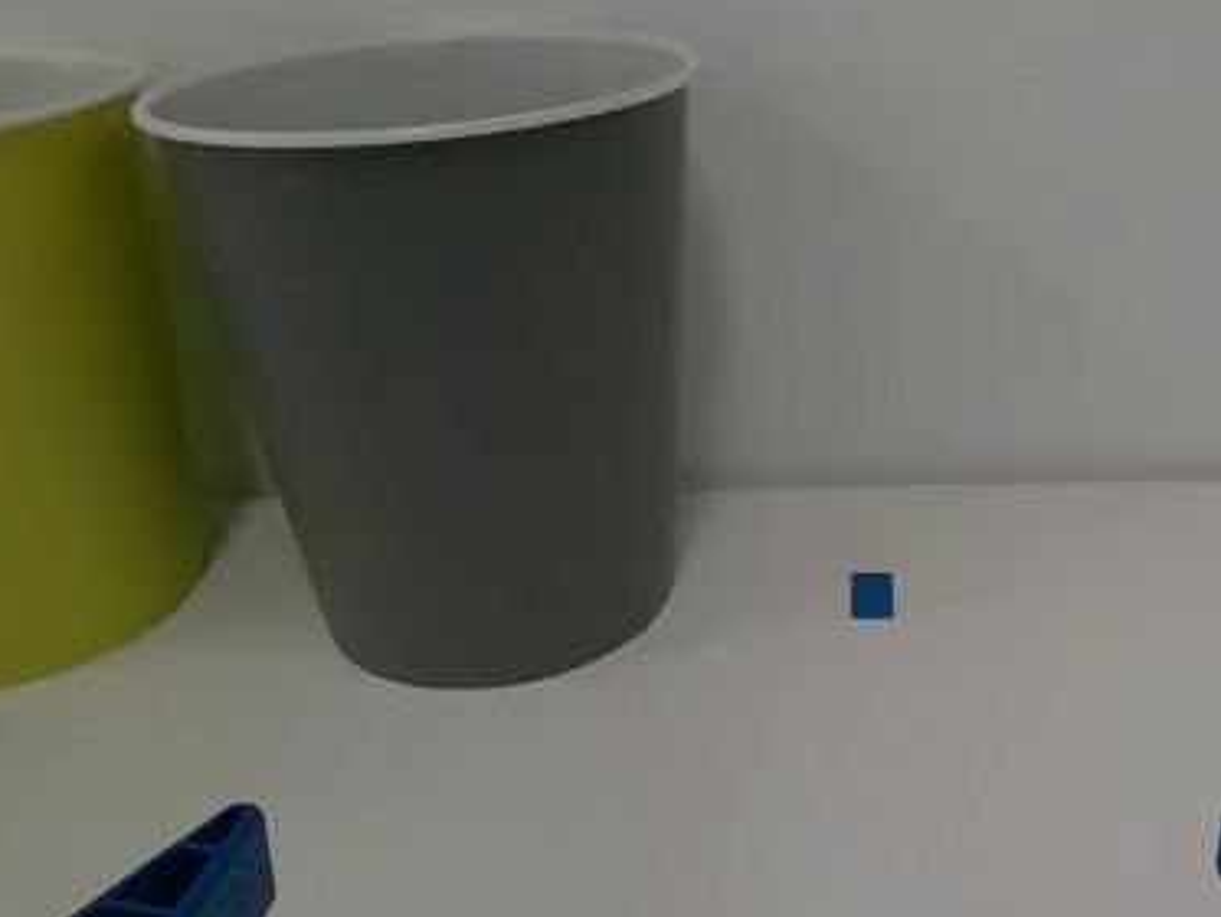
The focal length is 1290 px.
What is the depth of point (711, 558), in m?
0.61
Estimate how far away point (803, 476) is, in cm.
67.2
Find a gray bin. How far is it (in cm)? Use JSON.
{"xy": [456, 335], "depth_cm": 43.8}
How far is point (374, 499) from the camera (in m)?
0.47
